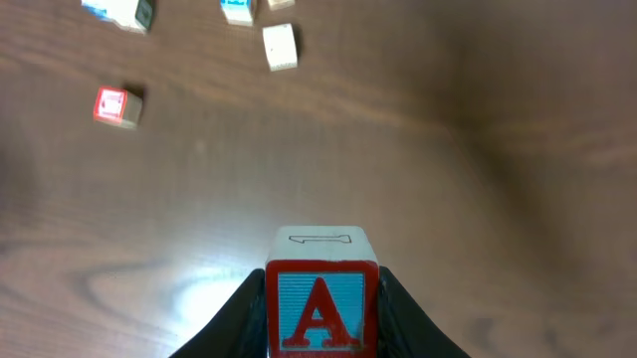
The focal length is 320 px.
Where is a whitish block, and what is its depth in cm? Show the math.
Pixel: (277, 34)
Opposite edges: (277, 26), (284, 68)
Span in pixels = √((284 - 277)² + (68 - 26)²) = 43 px
Real span ≈ 4.4 cm
Distance = focal length · real span / span in pixels = 320 · 4.4 / 43 = 32.7 cm
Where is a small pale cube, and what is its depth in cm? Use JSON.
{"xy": [244, 18], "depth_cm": 35.6}
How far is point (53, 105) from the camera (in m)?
0.36
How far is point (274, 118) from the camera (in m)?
0.36
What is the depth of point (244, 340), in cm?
6.7
